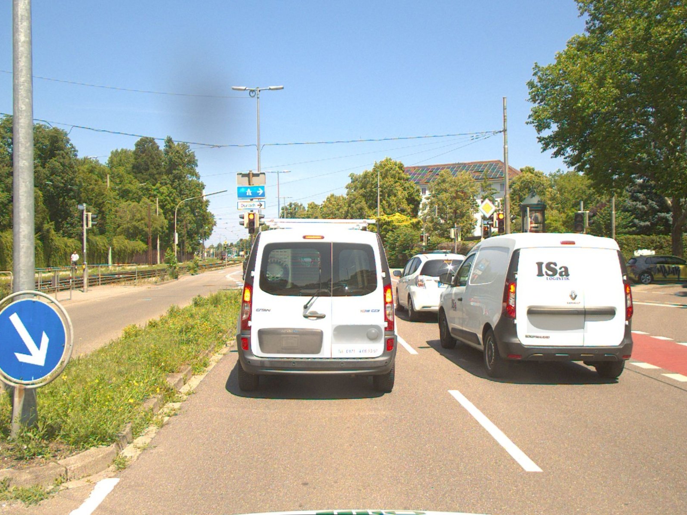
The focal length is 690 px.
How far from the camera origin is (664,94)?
3884 cm

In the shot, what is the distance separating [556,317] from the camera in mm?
8337

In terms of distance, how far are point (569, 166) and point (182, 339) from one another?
146 feet

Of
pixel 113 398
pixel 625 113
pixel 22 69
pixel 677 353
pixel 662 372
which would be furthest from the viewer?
pixel 625 113

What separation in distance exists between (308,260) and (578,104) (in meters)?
35.7

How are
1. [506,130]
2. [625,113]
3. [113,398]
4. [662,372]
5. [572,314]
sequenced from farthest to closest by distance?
1. [625,113]
2. [506,130]
3. [662,372]
4. [572,314]
5. [113,398]

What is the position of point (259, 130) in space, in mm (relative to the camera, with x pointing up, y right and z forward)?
(5499, -3795, 31324)

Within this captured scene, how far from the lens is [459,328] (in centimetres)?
1069

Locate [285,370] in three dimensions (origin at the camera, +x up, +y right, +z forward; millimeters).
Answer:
(-1125, -604, 7221)

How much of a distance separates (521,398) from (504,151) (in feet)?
125

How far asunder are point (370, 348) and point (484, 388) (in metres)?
1.58

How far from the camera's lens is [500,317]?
868 cm

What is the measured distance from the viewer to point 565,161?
49501 millimetres

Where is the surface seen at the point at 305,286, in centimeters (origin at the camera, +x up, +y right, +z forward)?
(-36, -49, 895)

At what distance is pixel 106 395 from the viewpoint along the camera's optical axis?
566cm

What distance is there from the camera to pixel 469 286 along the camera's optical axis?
10293mm

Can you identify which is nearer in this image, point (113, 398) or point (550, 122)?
point (113, 398)

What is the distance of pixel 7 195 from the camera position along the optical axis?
182 ft

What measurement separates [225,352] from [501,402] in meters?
4.62

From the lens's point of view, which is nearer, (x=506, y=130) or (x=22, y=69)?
(x=22, y=69)

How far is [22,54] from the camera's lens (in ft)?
17.6

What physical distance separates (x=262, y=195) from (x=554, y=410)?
23065mm

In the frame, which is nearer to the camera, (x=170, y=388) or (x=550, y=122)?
(x=170, y=388)
